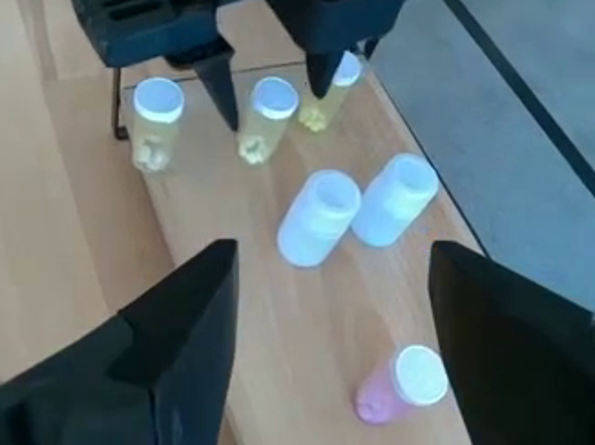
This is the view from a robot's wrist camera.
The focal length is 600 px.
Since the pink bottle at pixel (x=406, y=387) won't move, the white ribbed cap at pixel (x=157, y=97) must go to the right in the image to meet it.
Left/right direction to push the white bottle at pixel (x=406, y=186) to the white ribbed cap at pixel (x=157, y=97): left.
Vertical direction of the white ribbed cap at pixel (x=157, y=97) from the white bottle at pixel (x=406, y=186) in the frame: up
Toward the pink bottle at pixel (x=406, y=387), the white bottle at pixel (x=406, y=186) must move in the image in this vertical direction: down.
